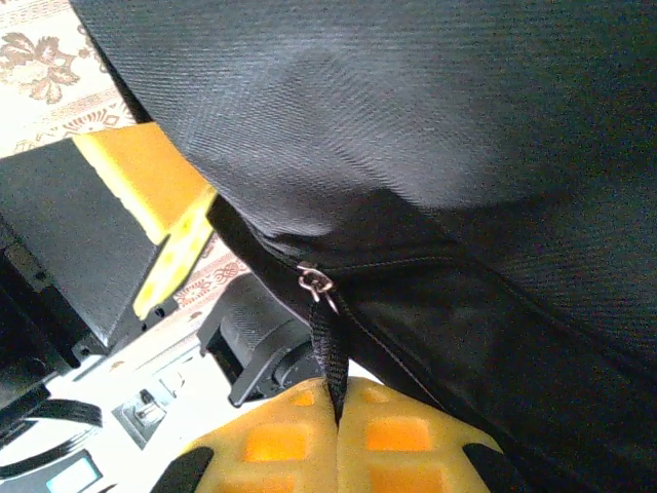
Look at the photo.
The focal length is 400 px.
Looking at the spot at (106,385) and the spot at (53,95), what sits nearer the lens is the spot at (53,95).
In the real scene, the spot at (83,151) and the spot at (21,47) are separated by 39.8 cm, point to point.
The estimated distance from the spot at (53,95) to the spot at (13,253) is 39.1 cm.
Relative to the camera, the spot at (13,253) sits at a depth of 11.4 cm.
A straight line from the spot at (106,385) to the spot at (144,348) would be 7.2 cm long.
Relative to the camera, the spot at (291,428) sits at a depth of 7.1 cm.
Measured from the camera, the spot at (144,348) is 61.0 cm away.
